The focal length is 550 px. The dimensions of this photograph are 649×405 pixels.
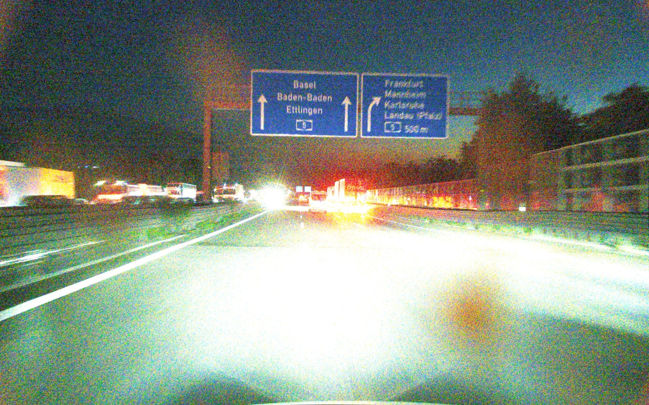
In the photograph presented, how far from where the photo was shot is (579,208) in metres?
24.6

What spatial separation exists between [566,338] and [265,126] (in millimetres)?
31196

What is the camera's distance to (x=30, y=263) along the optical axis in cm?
1116

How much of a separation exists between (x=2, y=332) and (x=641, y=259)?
14831 mm

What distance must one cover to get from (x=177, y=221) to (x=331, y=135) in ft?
53.3

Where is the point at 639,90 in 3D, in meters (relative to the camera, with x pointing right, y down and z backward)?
(16.21, -5.42, -28.54)

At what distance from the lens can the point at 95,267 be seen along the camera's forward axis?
11.7 meters

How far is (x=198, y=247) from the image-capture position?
16418mm

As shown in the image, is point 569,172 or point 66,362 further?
point 569,172

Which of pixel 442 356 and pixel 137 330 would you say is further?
pixel 137 330

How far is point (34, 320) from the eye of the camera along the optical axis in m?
6.72

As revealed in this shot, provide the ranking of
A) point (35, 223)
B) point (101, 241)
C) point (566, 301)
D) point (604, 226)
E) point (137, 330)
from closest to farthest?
point (137, 330) → point (566, 301) → point (35, 223) → point (101, 241) → point (604, 226)

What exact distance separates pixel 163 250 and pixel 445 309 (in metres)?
10.0

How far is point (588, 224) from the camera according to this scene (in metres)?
21.8

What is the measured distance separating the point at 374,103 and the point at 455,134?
576 cm

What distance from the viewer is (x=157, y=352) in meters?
5.31

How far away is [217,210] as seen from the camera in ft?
105

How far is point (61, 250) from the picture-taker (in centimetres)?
1356

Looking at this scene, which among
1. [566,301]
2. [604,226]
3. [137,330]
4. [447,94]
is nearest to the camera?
[137,330]

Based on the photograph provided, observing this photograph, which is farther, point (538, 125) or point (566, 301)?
point (538, 125)

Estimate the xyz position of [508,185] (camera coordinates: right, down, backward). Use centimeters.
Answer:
(1166, -84, -3561)

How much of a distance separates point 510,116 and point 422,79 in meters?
7.54

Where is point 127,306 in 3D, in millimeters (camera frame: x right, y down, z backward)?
(-2763, 1408, -7473)
